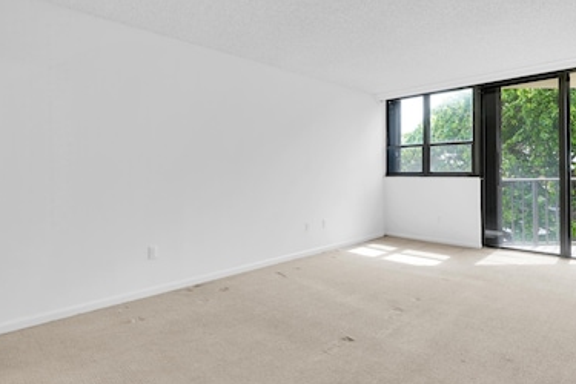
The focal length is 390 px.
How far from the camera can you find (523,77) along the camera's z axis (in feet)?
15.5

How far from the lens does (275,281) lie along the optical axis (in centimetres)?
390

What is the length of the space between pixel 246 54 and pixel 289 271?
2.35m

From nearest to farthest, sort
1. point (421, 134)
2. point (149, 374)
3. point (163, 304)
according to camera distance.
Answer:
point (149, 374) < point (163, 304) < point (421, 134)

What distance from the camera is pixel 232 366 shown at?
228 cm

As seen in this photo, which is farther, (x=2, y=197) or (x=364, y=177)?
(x=364, y=177)

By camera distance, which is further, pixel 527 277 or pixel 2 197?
pixel 527 277

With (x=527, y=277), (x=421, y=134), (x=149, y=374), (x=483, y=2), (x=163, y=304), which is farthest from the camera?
(x=421, y=134)

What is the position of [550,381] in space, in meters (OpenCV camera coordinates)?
(1.34, 0.96, 2.01)

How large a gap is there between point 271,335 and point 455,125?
4.23 metres

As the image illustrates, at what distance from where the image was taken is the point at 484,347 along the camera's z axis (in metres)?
2.41

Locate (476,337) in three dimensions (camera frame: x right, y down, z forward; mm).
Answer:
(1231, 931, 2566)

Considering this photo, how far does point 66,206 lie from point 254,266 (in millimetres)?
1990

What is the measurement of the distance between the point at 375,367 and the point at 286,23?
104 inches

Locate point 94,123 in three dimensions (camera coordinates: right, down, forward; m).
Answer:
(-1.51, -0.55, 3.11)

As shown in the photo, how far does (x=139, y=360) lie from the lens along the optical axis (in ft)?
7.78

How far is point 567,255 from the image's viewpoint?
15.0 feet

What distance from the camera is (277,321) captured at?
291 cm

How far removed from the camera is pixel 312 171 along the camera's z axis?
5.04 m

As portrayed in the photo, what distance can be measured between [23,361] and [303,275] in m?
2.41

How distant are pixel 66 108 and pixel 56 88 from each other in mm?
157

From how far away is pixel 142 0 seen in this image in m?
2.82
